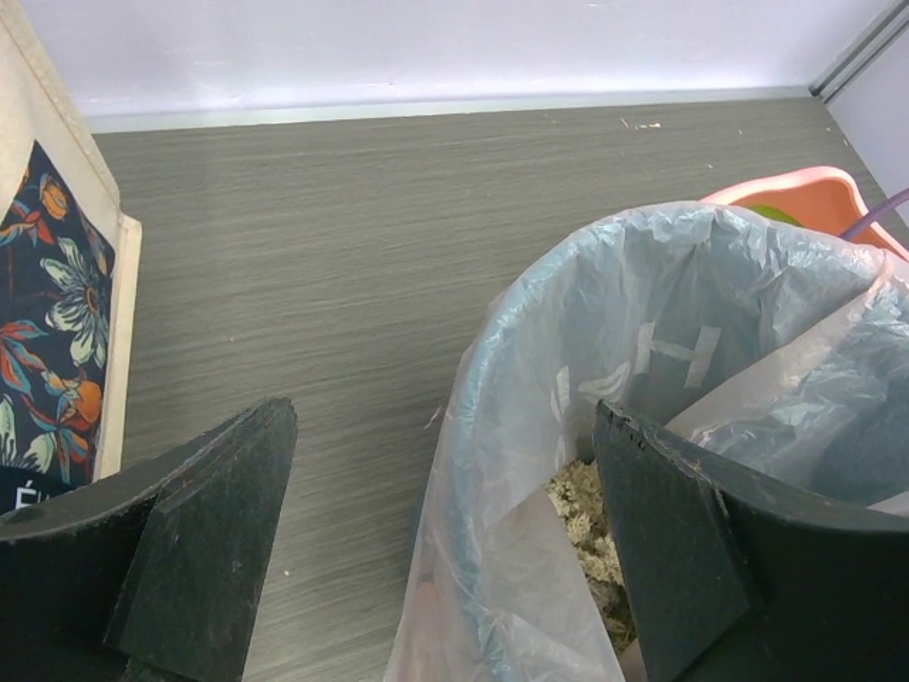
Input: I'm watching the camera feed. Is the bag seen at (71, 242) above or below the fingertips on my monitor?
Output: The bag seen at (71, 242) appears above the fingertips in the photo.
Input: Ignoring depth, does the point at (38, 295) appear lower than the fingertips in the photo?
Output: No.
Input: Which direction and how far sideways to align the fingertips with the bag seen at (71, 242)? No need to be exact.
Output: 23 cm left, more or less.
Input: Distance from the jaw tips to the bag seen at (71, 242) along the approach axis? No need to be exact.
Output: Approximately 19 cm.
